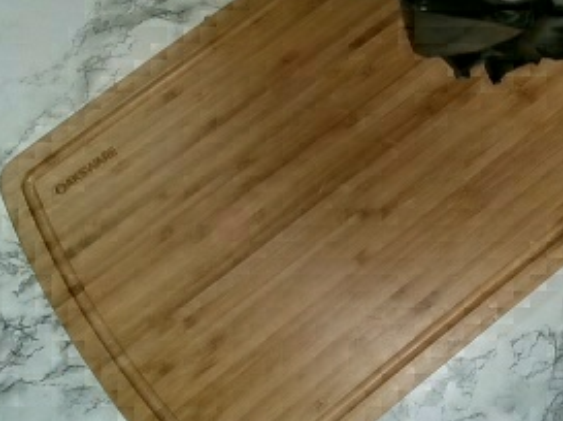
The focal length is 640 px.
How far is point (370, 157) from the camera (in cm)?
44.2
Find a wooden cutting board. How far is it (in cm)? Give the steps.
Position in the image: (333, 201)
Opposite edges: (215, 14), (458, 350)
Apparent size = √((458 − 215)² + (350 − 14)²) = 415 px
Actual size ≈ 29.5 cm
Depth = focal length × actual size ÷ apparent size = 640 × 29.5 ÷ 415 = 45.5 cm
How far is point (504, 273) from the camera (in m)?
0.427
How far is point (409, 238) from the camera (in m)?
0.430
